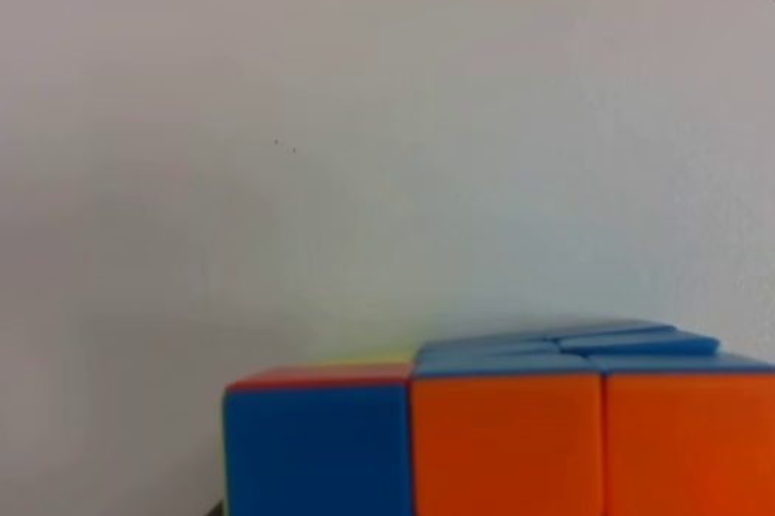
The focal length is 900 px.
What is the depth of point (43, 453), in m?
0.14
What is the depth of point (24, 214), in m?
0.14
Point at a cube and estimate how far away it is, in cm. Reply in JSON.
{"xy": [511, 512], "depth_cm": 8.5}
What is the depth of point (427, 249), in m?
0.14
